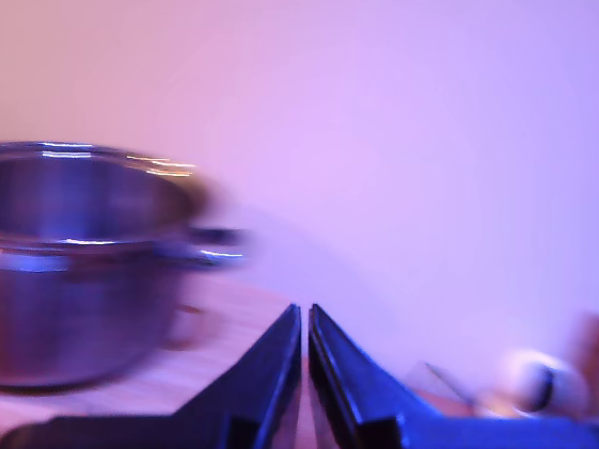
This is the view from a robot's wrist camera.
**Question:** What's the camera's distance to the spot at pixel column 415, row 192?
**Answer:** 60.7 cm.

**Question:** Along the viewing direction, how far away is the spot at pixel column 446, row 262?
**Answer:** 62.8 cm.

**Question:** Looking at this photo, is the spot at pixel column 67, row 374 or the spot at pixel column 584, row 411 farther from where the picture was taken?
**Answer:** The spot at pixel column 584, row 411.

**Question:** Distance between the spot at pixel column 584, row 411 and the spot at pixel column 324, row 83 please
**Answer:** 50.3 cm.

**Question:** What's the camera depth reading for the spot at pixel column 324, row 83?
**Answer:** 58.5 cm.

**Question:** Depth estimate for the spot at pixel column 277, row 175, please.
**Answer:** 63.0 cm.

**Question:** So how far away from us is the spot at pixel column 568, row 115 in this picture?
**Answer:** 54.9 cm.

